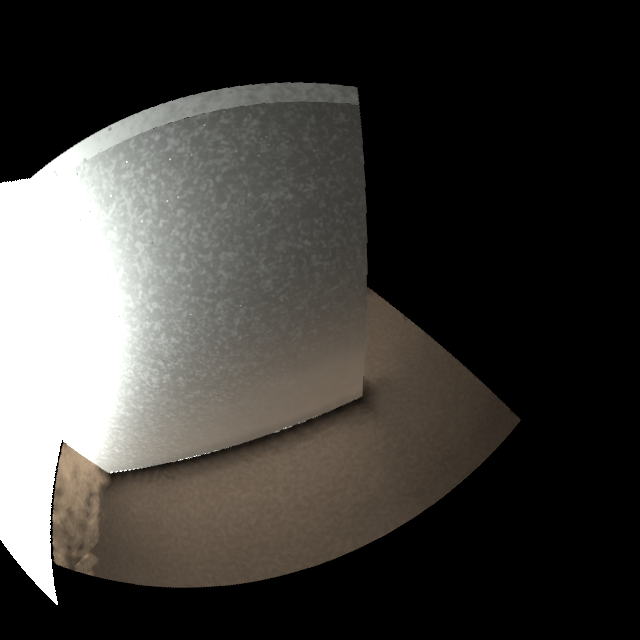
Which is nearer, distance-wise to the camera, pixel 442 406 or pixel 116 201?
pixel 116 201

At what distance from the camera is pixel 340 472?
68.35 inches

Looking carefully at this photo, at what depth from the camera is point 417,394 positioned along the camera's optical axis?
230.2 centimetres

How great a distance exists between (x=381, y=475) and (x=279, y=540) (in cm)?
103.1

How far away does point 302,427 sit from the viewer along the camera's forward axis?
2.15 metres

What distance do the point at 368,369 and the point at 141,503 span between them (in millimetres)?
3014

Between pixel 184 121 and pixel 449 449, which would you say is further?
pixel 449 449

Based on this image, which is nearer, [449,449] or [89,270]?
[89,270]

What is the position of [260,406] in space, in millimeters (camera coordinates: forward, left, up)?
(1818, 496, -722)

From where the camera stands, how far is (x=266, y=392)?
1756 millimetres

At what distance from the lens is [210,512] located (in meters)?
1.41

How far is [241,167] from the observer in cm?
90.4

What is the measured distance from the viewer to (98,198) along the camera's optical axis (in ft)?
2.11

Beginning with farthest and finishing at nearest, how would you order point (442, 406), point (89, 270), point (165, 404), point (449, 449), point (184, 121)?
point (442, 406) > point (449, 449) > point (165, 404) > point (89, 270) > point (184, 121)

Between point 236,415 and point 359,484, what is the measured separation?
1201 mm

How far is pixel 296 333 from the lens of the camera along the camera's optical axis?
156.8 centimetres

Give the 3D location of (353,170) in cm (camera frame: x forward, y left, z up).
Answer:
(111.9, -18.8, 83.9)

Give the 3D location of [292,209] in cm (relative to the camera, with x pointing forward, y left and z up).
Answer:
(112.3, 14.4, 57.7)

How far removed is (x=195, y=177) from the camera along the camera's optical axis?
83.8 centimetres

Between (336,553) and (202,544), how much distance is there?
113.1cm

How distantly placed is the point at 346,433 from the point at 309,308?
1324mm

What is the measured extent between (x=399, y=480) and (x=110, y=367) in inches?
93.43

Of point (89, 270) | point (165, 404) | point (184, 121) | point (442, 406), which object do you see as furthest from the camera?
point (442, 406)
